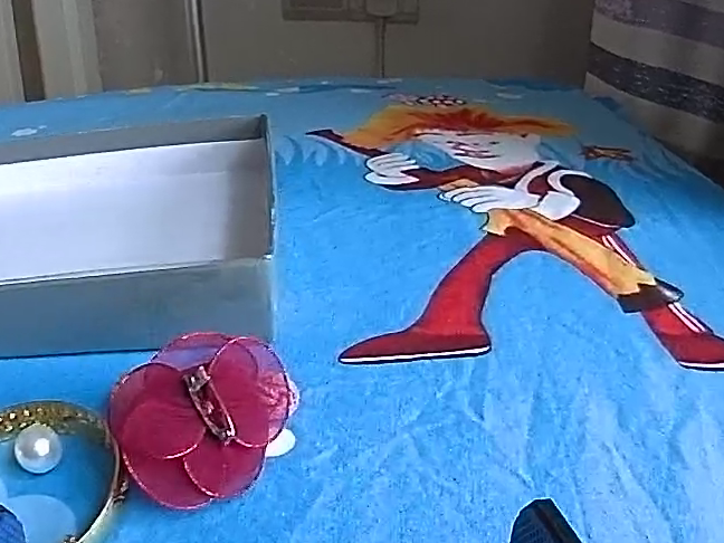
If we cropped this photo down to only its left half, would the red fabric flower clip still be in it? Answer: yes
A vertical line starts at the photo's centre and slides sideways. To cross the red fabric flower clip before reaching a side edge, which way should it slide, right or left? Answer: left
